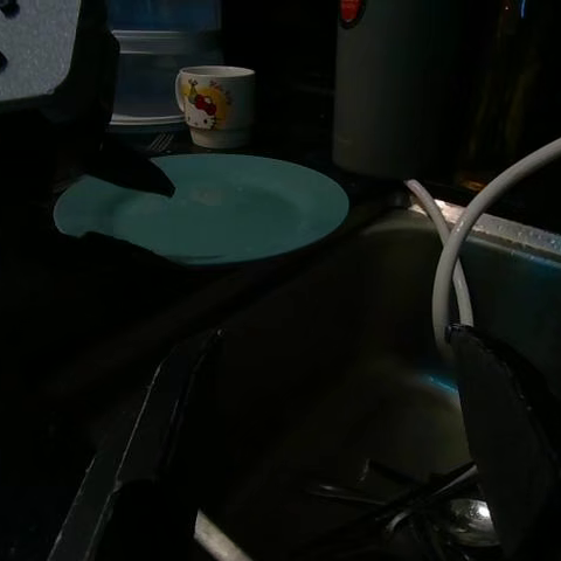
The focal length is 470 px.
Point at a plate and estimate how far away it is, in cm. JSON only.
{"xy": [239, 209], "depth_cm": 40.8}
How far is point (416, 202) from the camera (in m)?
0.493
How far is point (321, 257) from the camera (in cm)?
41.0
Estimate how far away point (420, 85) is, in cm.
43.8
